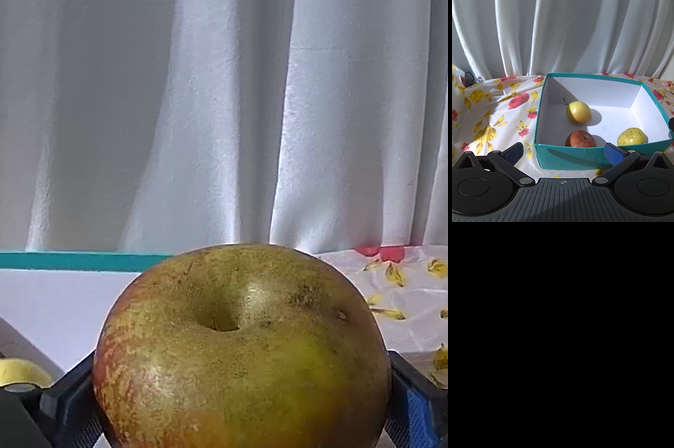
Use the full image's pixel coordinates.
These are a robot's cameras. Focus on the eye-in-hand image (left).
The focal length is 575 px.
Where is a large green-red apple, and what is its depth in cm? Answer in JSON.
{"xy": [241, 383], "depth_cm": 9.6}
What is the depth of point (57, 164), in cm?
53.2
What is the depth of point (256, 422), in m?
0.093
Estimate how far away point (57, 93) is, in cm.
50.5
